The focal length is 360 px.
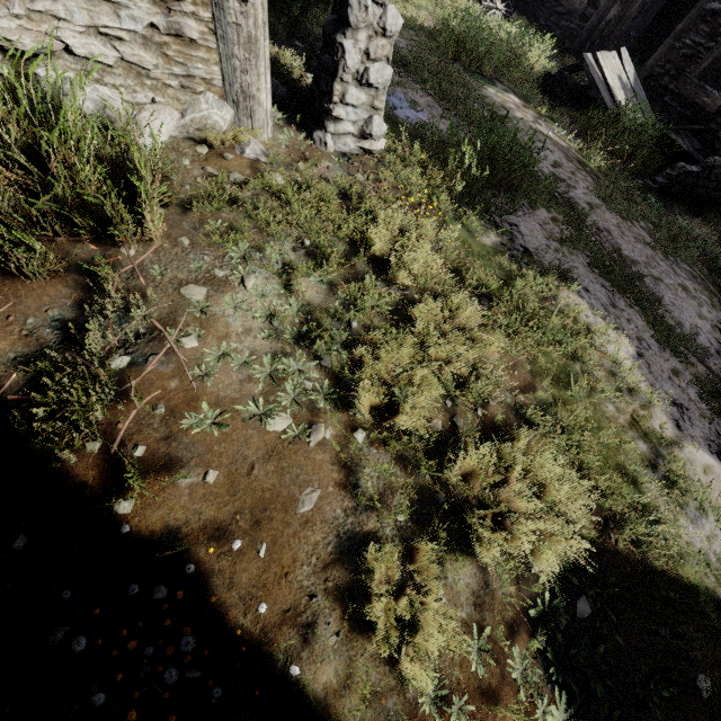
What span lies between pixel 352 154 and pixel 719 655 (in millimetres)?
5220

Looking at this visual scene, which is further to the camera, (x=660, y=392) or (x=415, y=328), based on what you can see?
(x=660, y=392)

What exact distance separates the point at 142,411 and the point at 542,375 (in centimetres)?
308

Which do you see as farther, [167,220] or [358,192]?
[358,192]

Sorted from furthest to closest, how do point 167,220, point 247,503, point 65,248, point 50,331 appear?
point 167,220 > point 65,248 > point 50,331 > point 247,503

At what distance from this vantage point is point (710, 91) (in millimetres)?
7988

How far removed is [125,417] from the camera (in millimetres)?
2020

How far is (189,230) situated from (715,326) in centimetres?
608

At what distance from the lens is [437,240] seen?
3.62 metres

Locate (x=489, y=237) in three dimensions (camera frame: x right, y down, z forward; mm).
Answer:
(1394, -1333, 3895)

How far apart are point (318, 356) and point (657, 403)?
3025mm

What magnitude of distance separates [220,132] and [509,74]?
7.00 meters

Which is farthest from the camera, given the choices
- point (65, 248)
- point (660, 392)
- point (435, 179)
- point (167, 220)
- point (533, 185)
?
point (533, 185)

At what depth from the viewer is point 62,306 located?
225 cm

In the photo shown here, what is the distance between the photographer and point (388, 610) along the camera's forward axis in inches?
75.4

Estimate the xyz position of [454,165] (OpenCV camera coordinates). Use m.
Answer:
(1.20, -2.49, 4.59)

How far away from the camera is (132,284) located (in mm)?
2457

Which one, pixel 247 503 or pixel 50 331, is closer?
pixel 247 503

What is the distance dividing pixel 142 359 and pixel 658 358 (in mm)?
4656

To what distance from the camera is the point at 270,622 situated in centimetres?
175

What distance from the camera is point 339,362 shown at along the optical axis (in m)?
2.62

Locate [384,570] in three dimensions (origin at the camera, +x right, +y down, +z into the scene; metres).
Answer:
(0.12, 1.08, 1.86)

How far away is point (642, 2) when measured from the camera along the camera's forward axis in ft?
31.4
